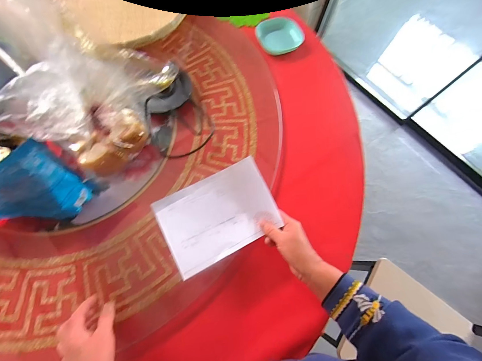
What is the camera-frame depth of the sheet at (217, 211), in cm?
42.5
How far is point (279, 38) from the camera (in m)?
0.665
